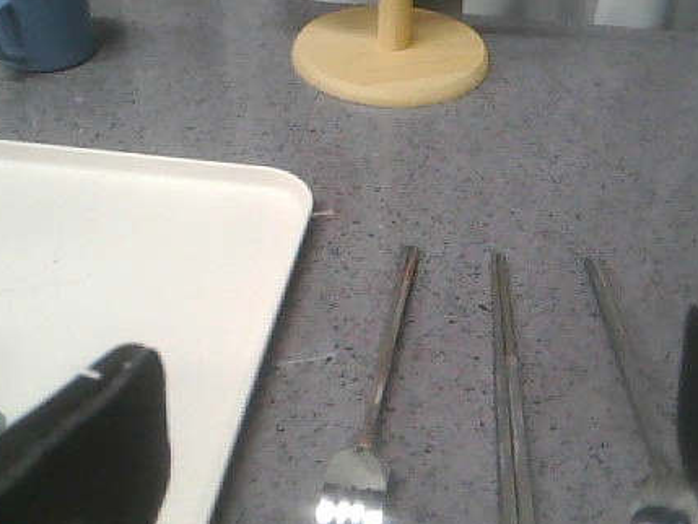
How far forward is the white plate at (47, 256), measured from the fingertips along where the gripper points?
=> 27 cm ahead.
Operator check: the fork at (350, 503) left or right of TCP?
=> Going by the photo, left.
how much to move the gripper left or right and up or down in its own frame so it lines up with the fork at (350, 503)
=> The in-plane displacement from the gripper axis to the fork at (350, 503) amounts to 3 cm left and 15 cm down.
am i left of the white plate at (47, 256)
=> No
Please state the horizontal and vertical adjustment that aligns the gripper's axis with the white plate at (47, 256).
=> It's 19 cm left and 11 cm down in the gripper's frame.
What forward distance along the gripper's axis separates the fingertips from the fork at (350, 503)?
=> Looks like 15 cm.
